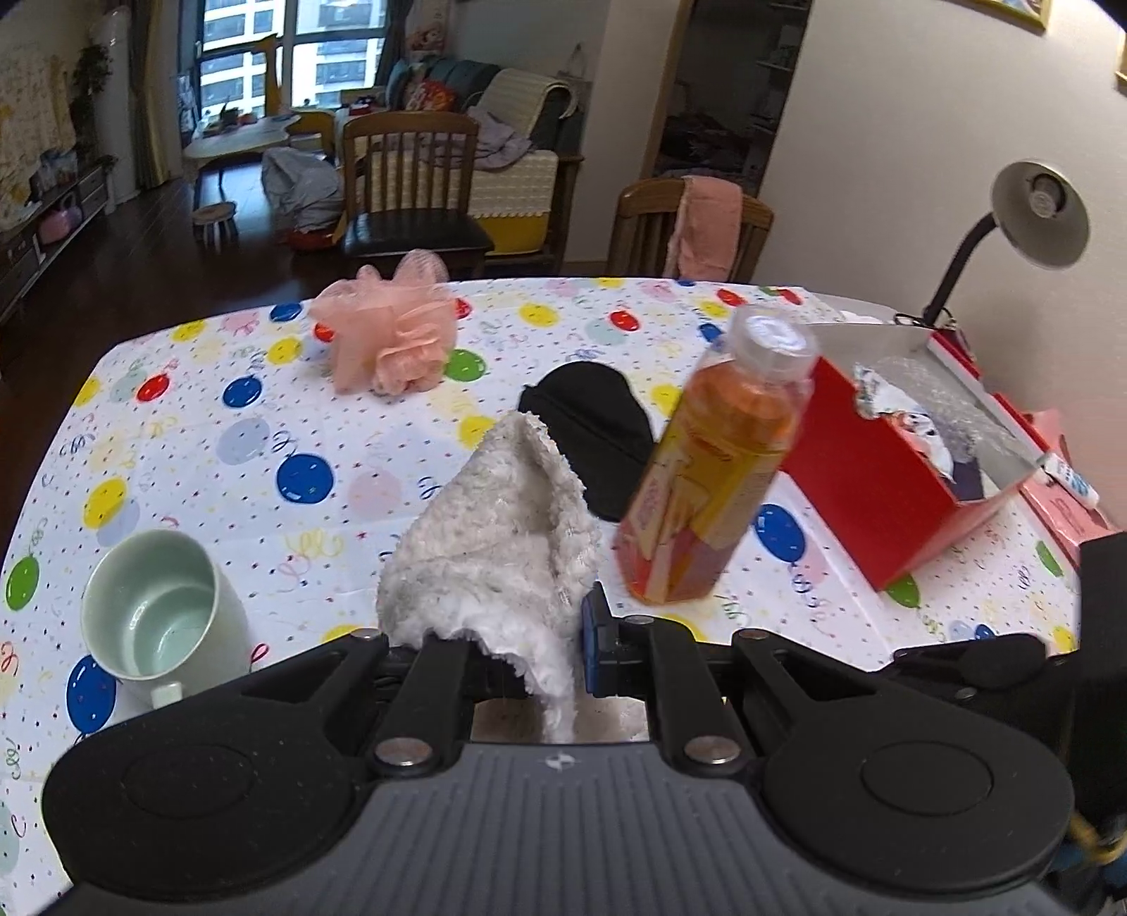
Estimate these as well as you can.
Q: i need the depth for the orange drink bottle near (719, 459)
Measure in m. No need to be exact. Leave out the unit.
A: 0.24
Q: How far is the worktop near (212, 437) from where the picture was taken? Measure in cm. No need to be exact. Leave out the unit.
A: 36
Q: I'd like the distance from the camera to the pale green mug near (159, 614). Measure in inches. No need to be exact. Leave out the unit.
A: 9
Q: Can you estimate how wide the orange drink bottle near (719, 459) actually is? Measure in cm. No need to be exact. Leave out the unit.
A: 6
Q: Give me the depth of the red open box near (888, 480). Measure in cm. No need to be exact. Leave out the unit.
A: 33
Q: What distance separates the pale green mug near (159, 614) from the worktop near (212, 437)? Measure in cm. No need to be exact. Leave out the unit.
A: 17
